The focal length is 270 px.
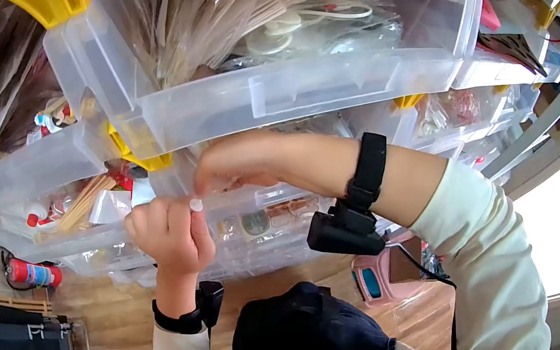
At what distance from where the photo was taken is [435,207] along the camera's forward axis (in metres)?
0.19

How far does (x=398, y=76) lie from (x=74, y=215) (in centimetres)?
39.0

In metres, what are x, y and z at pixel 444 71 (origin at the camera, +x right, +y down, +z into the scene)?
(0.144, -0.087, 0.183)

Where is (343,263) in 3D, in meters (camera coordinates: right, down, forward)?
(0.339, 0.446, 1.297)

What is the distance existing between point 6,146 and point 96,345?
144.0 centimetres

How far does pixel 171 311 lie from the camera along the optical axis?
27.1cm

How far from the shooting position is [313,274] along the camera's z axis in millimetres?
1309

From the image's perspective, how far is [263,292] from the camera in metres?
1.34

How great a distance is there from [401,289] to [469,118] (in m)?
0.96

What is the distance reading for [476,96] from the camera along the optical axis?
343 mm

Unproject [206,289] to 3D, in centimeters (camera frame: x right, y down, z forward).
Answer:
(-9.6, 15.8, 33.1)

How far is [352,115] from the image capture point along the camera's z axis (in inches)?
15.94

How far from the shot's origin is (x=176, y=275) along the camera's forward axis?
10.25 inches

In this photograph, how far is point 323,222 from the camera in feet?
0.73

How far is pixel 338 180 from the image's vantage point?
22.3 cm
